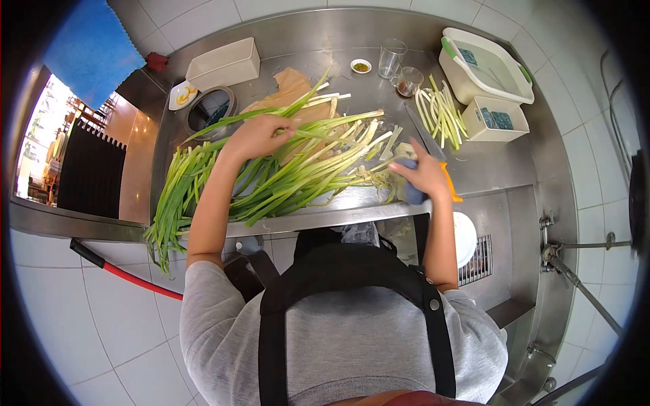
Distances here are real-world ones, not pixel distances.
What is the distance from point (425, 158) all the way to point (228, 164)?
0.355 meters

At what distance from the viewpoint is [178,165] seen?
0.555 meters

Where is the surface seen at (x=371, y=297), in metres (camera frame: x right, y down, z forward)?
(0.053, 0.119, 0.241)

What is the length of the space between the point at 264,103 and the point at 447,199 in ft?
1.909

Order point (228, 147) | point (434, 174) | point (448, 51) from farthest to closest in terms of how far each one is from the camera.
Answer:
point (448, 51) > point (434, 174) > point (228, 147)

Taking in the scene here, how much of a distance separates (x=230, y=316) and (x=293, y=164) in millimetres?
435

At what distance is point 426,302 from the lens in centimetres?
22.1

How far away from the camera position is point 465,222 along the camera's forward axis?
28.65 inches

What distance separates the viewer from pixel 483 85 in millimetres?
429

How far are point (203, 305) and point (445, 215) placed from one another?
41.7cm

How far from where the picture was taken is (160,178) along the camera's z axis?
0.567m

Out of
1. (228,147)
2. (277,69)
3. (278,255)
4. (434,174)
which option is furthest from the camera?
(278,255)

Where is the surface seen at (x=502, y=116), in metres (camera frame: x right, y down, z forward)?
(0.666, -0.336, 0.541)

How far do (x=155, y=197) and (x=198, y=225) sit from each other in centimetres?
45.0

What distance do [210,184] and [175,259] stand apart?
58.5 centimetres

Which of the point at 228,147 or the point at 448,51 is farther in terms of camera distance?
the point at 448,51

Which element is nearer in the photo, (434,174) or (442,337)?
(442,337)

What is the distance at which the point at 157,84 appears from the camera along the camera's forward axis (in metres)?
0.523

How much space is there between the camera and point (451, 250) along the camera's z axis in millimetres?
354

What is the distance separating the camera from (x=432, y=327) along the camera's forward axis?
0.615 feet

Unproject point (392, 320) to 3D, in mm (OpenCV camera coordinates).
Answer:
(69, 130, 197)

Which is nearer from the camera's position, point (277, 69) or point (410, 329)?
point (410, 329)

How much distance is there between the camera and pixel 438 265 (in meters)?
0.350
